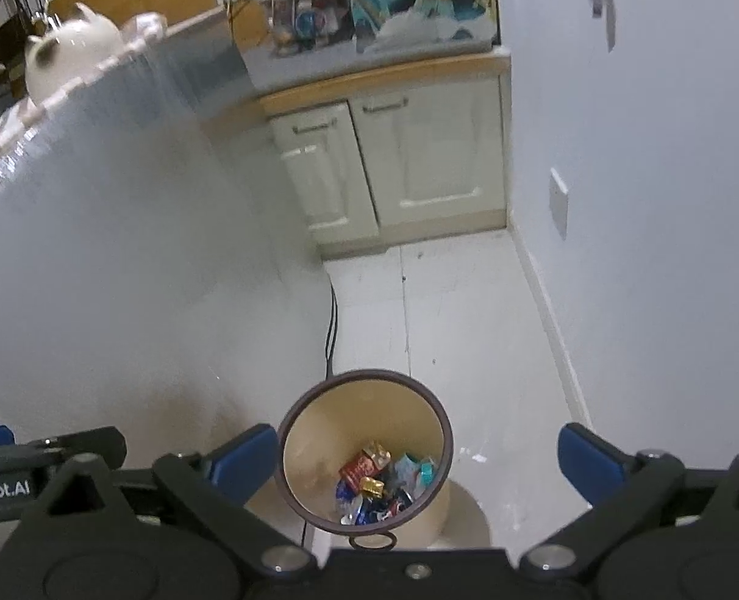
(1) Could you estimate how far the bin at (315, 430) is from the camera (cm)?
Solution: 69.0 cm.
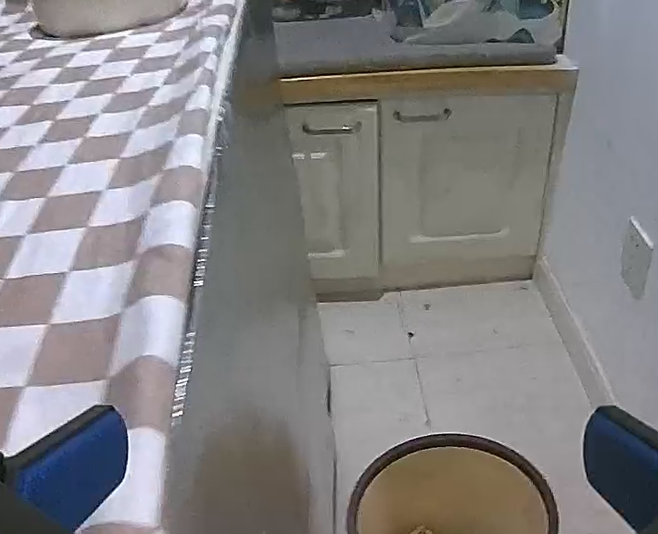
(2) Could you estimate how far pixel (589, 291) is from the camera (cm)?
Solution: 124.0 cm.
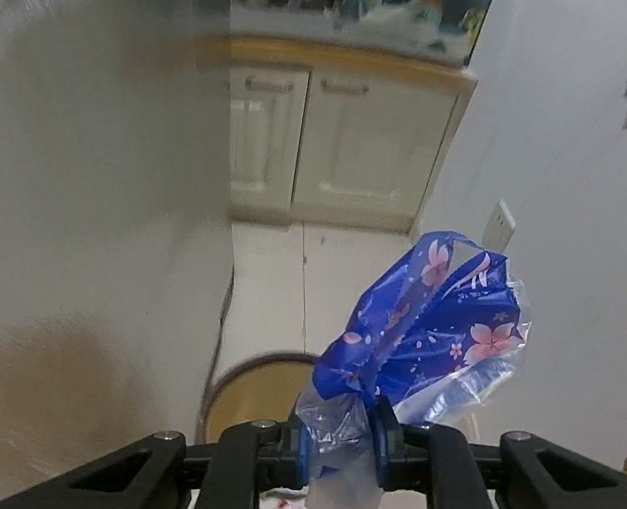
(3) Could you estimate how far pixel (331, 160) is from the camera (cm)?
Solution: 110.3 cm.
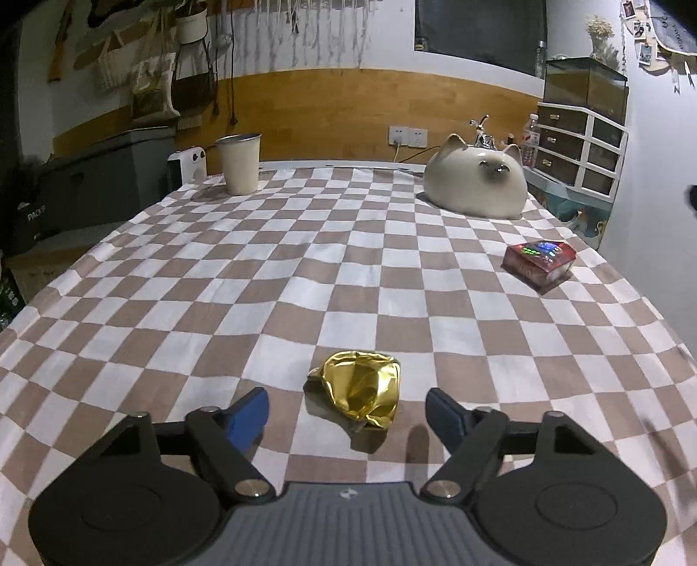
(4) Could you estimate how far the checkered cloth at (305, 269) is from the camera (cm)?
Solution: 30.1 cm.
